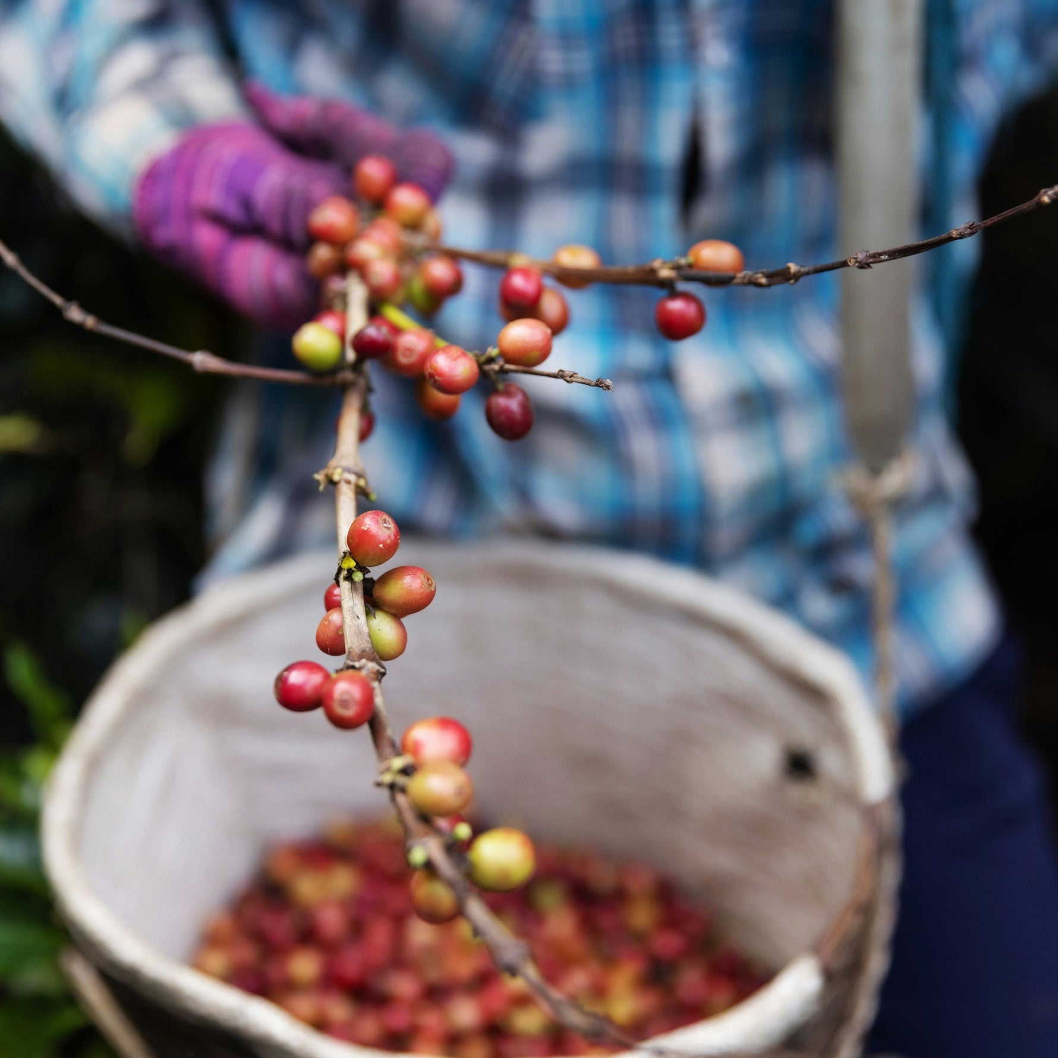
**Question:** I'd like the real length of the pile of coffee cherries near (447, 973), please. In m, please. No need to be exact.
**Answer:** 0.23

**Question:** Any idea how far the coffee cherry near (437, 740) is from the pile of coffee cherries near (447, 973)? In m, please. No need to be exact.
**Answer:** 0.33

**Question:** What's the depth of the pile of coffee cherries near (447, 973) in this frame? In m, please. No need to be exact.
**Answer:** 0.62

